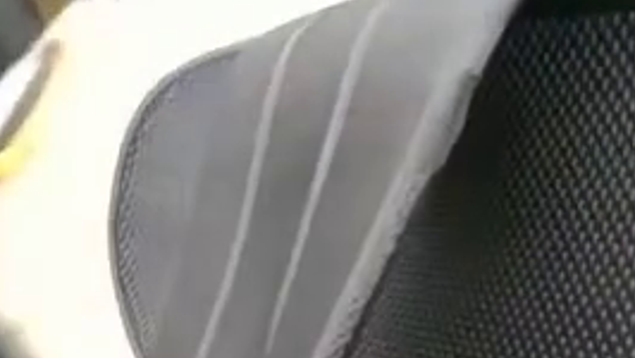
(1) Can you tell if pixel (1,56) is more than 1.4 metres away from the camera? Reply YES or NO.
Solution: YES
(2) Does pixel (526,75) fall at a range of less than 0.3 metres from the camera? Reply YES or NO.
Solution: YES
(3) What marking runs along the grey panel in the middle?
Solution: Pale, slightly curved lines run along it.
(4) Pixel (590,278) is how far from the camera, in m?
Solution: 0.138
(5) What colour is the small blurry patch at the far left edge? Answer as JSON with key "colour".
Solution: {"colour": "yellow"}
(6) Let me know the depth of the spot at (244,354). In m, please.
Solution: 0.107
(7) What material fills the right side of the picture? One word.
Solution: Mesh
